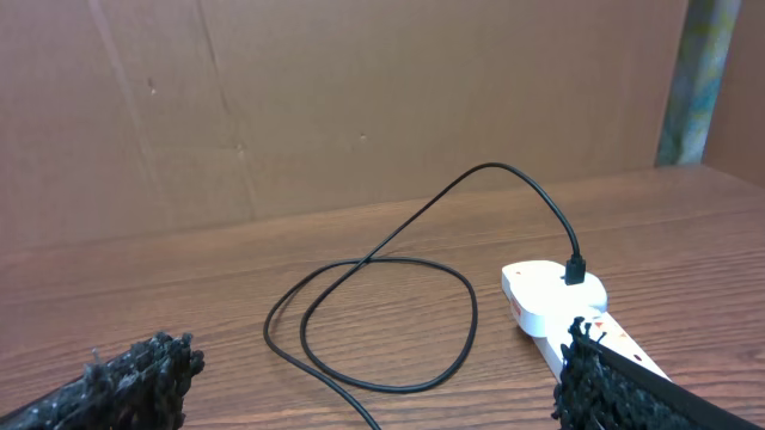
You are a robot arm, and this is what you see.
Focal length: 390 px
Drag the white adapter at 548,302 horizontally toward the nearest side edge of the frame. Which of its sides is at the front, right or left?
Answer: right
Which way, right or left, should a helper shove the white adapter at 548,302, as seen by the camera, so the gap between it and the gripper grows?
Answer: right
Within the frame, could more equal-width items be lined up side by side to the left of the black plug at 575,264 than to its right?
Answer: yes
